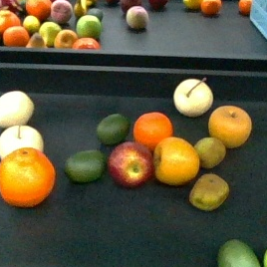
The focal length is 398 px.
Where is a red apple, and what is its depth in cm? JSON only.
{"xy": [132, 164], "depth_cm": 67.7}
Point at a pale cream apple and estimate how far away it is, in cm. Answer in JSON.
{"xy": [20, 140], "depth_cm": 71.9}
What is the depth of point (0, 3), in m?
1.52
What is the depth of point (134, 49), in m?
1.33
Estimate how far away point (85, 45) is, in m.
1.19
